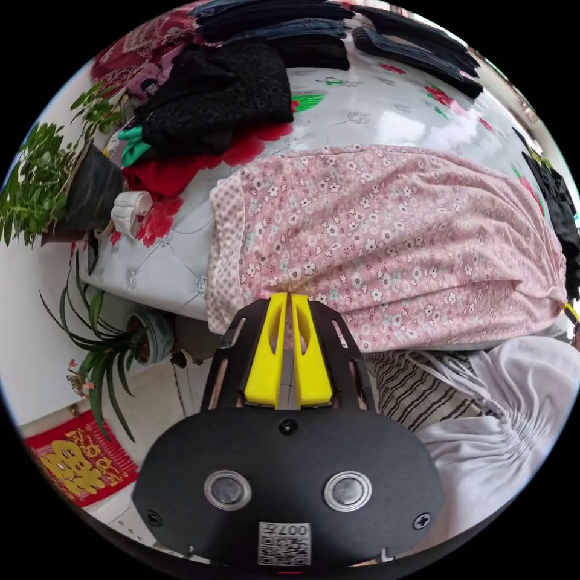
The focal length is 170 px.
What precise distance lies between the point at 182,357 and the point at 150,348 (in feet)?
1.20

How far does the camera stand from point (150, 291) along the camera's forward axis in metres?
0.22

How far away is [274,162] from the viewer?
15.7 cm

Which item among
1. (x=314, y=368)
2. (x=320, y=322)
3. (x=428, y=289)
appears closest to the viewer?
(x=314, y=368)

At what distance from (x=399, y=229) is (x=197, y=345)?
86.8 centimetres

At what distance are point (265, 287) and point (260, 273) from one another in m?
0.02

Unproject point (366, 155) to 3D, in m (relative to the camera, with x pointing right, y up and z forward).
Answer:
(0.090, 0.171, 0.156)

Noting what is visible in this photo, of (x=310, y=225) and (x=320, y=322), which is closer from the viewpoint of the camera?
(x=320, y=322)

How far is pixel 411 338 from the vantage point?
153 mm

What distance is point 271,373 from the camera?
69 millimetres

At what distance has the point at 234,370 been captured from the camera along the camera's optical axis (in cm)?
6.8

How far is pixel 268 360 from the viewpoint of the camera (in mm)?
75

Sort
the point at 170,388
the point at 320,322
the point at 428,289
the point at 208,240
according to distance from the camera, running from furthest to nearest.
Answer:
the point at 170,388 → the point at 208,240 → the point at 428,289 → the point at 320,322

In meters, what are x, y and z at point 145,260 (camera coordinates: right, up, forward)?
(-0.249, 0.058, 0.220)

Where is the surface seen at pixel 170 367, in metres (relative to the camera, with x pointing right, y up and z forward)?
(-1.194, -0.711, 1.308)

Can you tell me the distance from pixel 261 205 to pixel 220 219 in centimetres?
4.8

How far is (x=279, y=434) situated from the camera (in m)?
0.04

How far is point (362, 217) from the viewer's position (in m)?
0.16

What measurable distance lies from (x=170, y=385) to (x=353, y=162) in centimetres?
201.6

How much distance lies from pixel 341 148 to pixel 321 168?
1.81 inches

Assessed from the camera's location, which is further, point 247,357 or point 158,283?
point 158,283

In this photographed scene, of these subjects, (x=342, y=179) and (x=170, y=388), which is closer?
(x=342, y=179)

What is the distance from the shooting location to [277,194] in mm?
166
